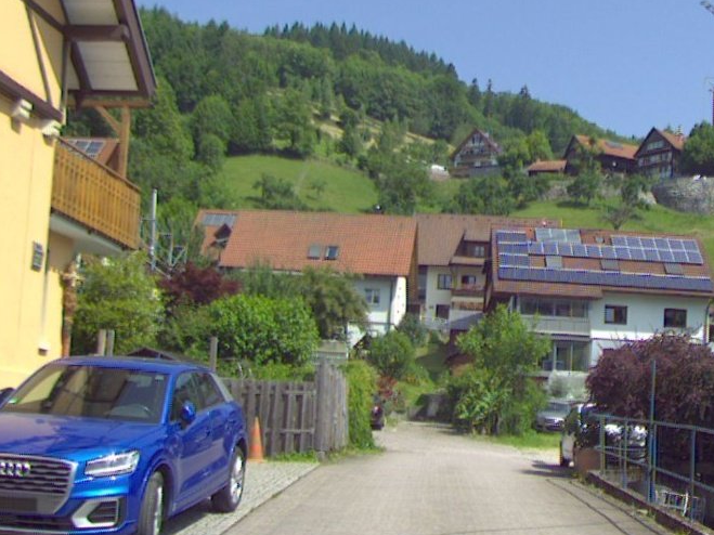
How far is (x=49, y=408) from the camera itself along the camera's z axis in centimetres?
918

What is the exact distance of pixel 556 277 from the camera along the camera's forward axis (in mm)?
70081

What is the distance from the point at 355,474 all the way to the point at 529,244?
5923cm

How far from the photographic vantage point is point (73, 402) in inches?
415

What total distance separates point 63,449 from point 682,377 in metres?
13.8

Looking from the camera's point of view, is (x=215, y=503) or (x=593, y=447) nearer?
(x=215, y=503)

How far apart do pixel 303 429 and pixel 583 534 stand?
9.37 meters

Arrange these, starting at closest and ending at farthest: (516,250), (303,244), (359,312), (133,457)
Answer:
(133,457), (359,312), (516,250), (303,244)

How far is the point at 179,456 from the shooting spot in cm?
915

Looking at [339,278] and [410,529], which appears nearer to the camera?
[410,529]

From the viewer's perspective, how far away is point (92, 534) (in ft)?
26.4

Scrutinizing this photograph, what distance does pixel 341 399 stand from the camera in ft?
76.2

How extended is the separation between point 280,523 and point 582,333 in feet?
194

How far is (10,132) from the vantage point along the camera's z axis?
12456 mm

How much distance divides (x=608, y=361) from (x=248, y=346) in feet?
39.8

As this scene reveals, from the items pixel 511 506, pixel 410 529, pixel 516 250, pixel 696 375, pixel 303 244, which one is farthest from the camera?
pixel 303 244

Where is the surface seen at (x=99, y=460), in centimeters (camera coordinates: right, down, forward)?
(-195, 142, 823)

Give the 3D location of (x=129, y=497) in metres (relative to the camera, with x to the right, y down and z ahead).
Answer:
(-1.70, 1.67, 8.08)

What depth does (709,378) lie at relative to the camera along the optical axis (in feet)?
63.6

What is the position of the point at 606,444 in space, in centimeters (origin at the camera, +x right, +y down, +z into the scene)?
(484, 330, 2032)

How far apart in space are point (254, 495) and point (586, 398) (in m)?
9.53

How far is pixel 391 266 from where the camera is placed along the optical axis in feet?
249

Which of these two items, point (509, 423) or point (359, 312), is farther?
point (359, 312)
